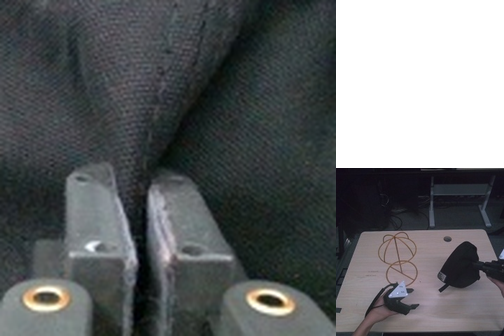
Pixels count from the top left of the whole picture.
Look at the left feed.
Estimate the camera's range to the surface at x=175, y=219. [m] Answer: 0.088 meters
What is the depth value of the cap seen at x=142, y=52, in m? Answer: 0.095 meters
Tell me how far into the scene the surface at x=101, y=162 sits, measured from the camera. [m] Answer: 0.104 meters
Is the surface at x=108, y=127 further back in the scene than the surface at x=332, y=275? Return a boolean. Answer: false
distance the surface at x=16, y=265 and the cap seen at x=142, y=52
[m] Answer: 0.052 meters
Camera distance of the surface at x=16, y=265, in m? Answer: 0.114 meters
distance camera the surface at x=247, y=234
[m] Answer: 0.113 meters
